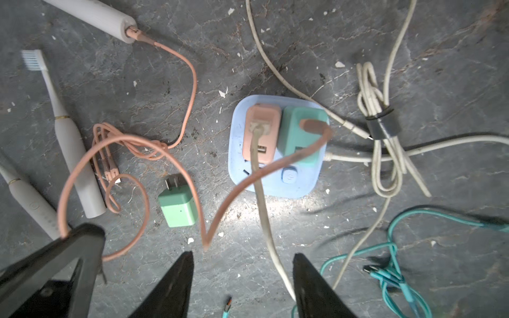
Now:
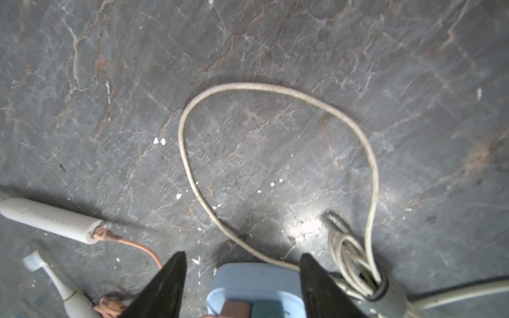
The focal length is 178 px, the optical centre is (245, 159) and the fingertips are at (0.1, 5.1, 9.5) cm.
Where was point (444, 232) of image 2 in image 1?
[444, 85]
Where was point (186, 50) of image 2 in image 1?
out of view
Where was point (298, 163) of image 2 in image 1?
out of view
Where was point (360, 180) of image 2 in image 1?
[398, 22]
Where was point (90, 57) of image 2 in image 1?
out of view
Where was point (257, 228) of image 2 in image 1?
[295, 61]
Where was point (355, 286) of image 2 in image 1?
[368, 106]
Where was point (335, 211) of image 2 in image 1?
[368, 52]
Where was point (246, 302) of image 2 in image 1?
[278, 106]
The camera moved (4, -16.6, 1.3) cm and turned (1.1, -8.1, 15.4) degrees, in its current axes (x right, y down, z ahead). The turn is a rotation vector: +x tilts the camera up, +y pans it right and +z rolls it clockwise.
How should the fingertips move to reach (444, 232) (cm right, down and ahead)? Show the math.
Match in image 1: (444, 85)
Lens distortion: small
Without the rotation = (444, 85) rotated by (-1.1, 8.1, -15.4) degrees = (474, 13)
Disparity in y = 13 - 232 = -219 px
Pixels from centre = 13 - 159 = -146 px
Depth = (focal length * move down - pixels from centre * move ahead) / disparity = (178 * (-16.6) - (-146) * 1.3) / (-219) = (-2954.8 - (-189.8)) / (-219) = -2765 / (-219) = 12.6 cm
Right of the camera: about 14.1 cm
Down from the camera: about 4.8 cm
From the fingertips = (right, down, depth) - fingertips = (14.1, 4.8, 12.6) - (0.1, 5.1, 9.5) = (14.0, -0.3, 3.1) cm
Would closing now pinch that exact spot? no
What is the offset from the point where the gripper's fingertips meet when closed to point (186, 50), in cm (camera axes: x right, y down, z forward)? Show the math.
Match in image 1: out of view, so can't triangulate
Estimated depth: about 13.3 cm
Right of the camera: about -4.4 cm
Down from the camera: about -7.6 cm
From the fingertips = (right, down, depth) - fingertips = (-4.4, -7.6, 13.3) - (0.1, 5.1, 9.5) = (-4.5, -12.7, 3.8) cm
Would closing now pinch that exact spot? no
